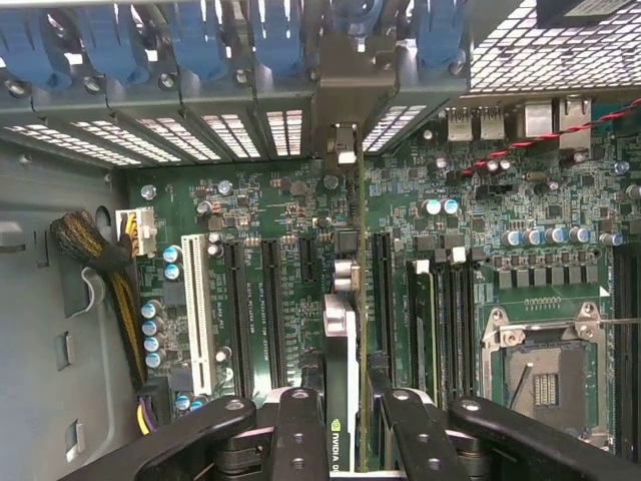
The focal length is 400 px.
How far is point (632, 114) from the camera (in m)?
0.216
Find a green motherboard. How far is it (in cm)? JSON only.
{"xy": [260, 201], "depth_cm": 22.0}
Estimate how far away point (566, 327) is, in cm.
23.1
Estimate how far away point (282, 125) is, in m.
0.142
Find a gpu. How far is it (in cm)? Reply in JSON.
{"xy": [341, 330], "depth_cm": 14.2}
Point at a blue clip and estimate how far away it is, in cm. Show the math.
Location: (275, 29)
Opposite edges: (255, 40), (301, 36)
Size in the image = sqrt((301 - 255)**2 + (40 - 36)**2) = 46 px
True size ~ 1.2 cm
Depth = focal length * true size / size in the image = 400 * 1.2 / 46 = 10.4 cm
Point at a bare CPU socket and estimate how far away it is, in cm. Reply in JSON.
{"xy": [545, 375], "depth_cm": 23.2}
